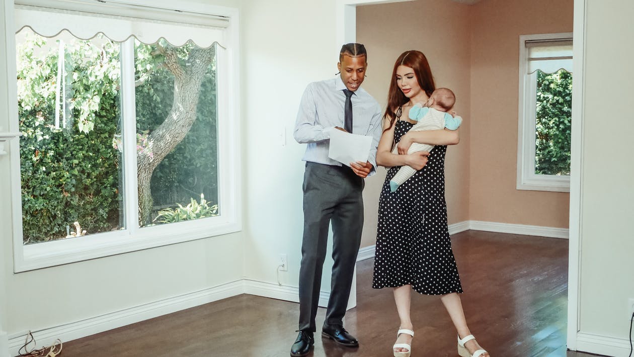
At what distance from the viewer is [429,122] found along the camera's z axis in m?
3.01

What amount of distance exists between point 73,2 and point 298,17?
139cm

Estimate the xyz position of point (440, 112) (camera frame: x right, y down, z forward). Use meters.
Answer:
(0.57, -0.30, 2.99)

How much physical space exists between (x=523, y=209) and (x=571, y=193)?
3.85 m

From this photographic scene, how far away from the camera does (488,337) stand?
3568mm

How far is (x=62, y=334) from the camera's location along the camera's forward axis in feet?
11.6

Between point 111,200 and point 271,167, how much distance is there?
1.07 meters

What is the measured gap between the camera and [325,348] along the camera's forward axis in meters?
3.40

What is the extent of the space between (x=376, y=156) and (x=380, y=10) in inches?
111

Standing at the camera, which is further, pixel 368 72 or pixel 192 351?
pixel 368 72

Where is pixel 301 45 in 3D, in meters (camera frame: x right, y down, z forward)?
(-0.10, -0.87, 4.24)

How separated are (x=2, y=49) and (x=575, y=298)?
10.3ft

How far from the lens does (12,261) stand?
10.9 ft

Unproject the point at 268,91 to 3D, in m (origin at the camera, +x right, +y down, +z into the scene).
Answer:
(-0.32, -0.59, 4.40)

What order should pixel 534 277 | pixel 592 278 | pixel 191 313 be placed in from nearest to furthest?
pixel 592 278 → pixel 191 313 → pixel 534 277

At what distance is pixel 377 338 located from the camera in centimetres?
356

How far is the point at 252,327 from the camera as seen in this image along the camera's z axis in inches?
149

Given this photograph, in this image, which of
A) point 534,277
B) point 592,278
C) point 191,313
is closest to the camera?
point 592,278

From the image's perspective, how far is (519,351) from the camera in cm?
332

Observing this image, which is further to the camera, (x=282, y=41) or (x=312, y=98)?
(x=282, y=41)

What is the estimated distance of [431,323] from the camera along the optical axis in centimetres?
384

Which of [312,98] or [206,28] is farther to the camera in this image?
[206,28]

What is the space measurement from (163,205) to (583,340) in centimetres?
260
